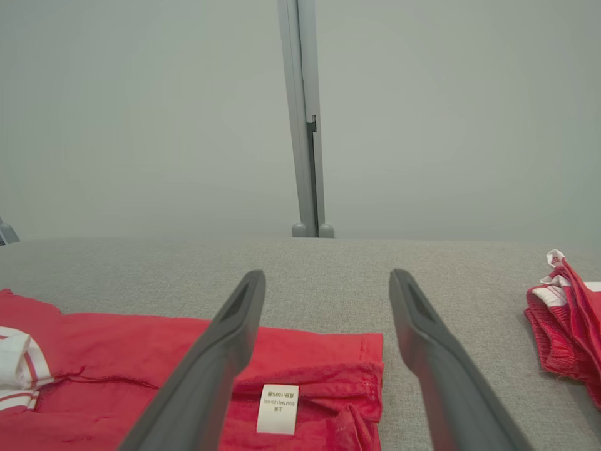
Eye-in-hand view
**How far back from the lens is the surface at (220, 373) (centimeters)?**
6.8

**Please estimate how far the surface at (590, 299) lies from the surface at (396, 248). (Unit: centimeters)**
22.9

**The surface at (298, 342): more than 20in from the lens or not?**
nope

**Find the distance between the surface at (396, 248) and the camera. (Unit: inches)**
17.0

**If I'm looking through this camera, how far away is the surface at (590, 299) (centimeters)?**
22.9

